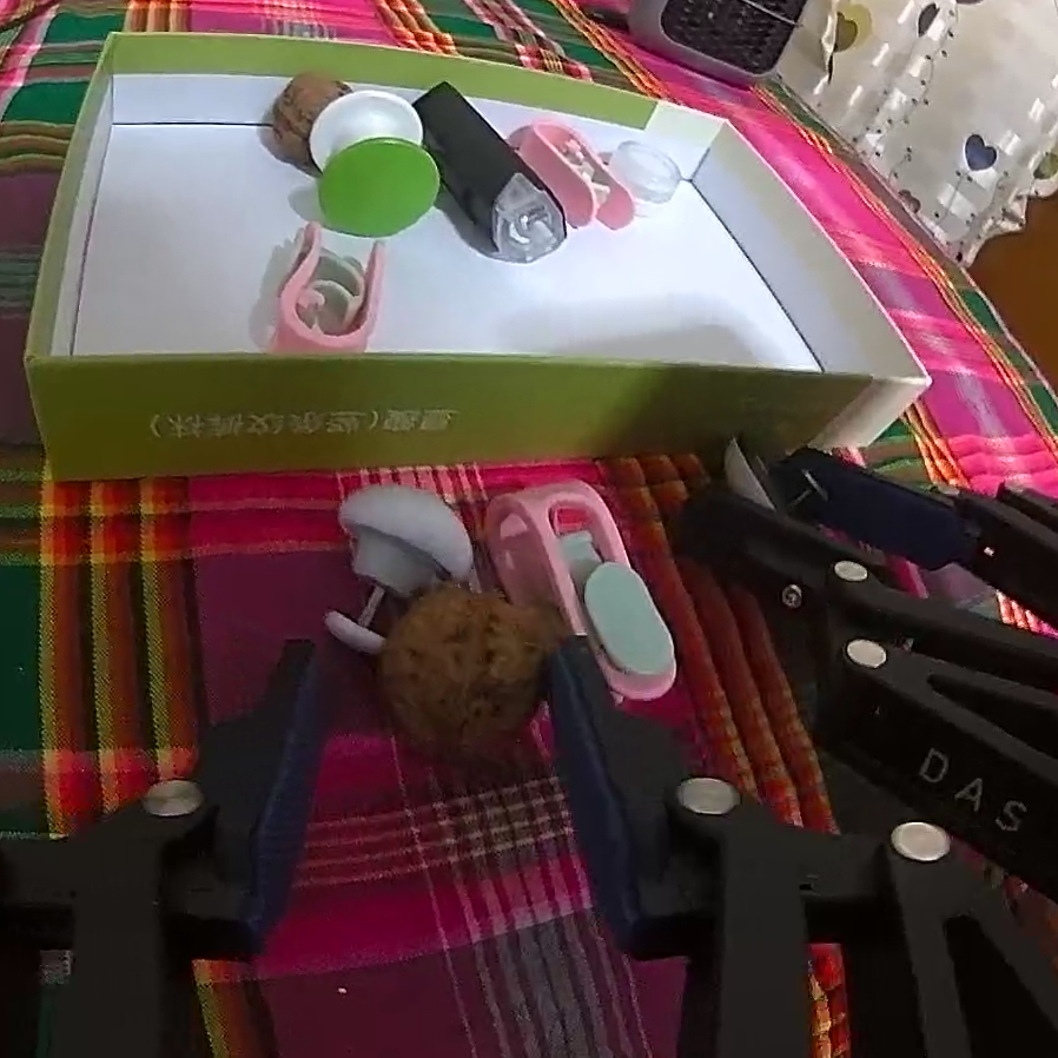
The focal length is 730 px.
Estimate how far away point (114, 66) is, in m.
0.188
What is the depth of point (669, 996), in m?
0.106
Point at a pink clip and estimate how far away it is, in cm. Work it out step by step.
Pixel: (328, 298)
Edge pixels: (282, 285), (377, 302)
Size in the image = √((377 - 282)² + (302 - 285)²) = 97 px
Physical size ≈ 2.2 cm
Depth = focal length · physical size / size in the image = 730 · 2.2 / 97 = 16.6 cm
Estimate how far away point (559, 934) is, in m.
0.110
